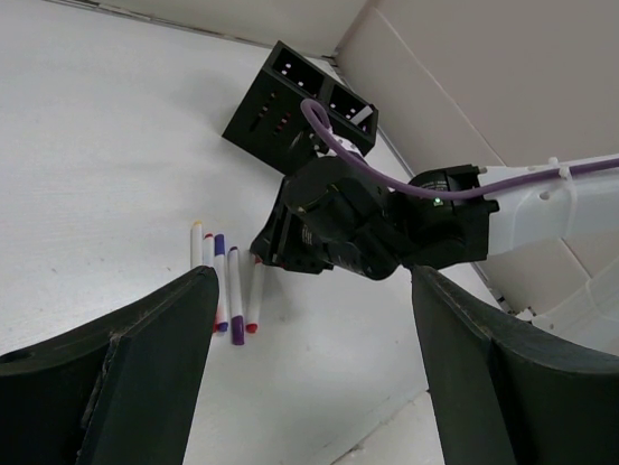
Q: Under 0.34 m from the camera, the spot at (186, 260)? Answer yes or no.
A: no
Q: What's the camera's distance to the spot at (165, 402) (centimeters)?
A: 10.2 cm
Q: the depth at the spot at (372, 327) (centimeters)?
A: 58.9 cm
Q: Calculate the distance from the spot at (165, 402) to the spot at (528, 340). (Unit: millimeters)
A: 80 mm
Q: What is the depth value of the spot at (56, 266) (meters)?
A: 0.412 m
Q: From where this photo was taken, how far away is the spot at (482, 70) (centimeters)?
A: 82.0 cm
